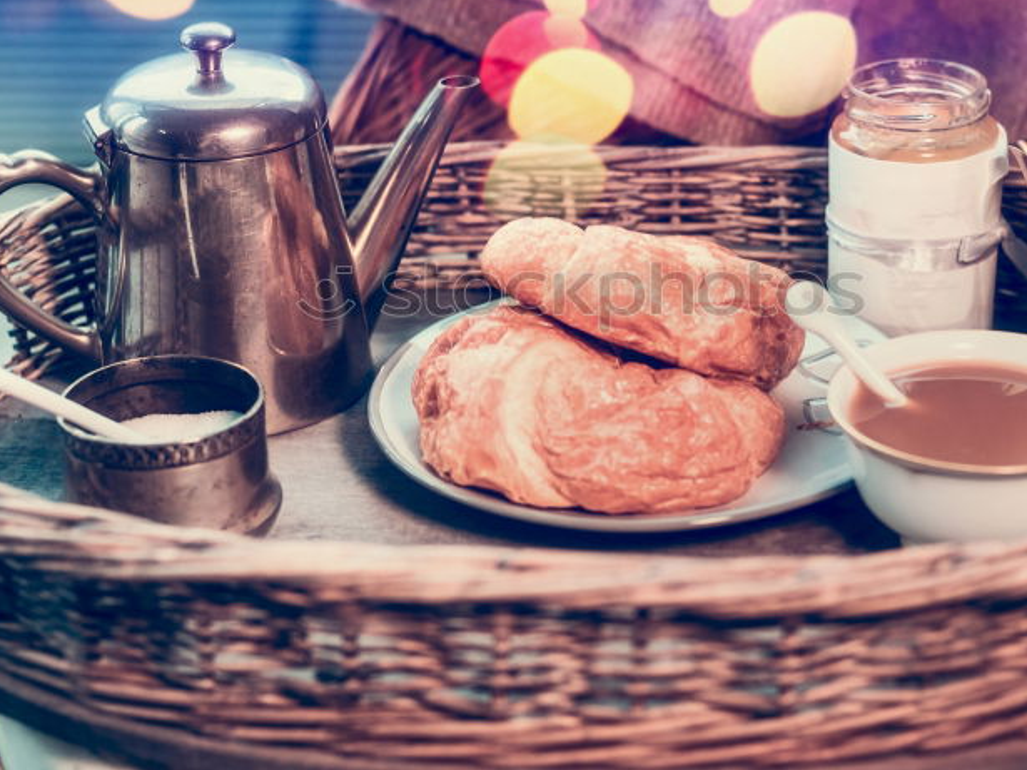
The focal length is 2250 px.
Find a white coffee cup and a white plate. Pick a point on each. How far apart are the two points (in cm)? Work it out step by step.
White coffee cup: pixel (999, 486), depth ≈ 75.0 cm
White plate: pixel (763, 498), depth ≈ 82.4 cm
Gap across the image ≈ 7.3 cm
Depth gap = 82.4 - 75.0 = 7.4 cm
Total distance = √(gap across the image² + depth gap²) = √(7.3² + 7.4²) = 10.4 cm
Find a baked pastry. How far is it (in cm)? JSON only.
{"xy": [583, 421], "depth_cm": 80.6}
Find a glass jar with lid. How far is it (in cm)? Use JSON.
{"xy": [915, 196], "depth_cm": 89.2}
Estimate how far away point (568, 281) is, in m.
0.833
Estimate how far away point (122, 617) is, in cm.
72.3
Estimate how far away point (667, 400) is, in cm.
81.2
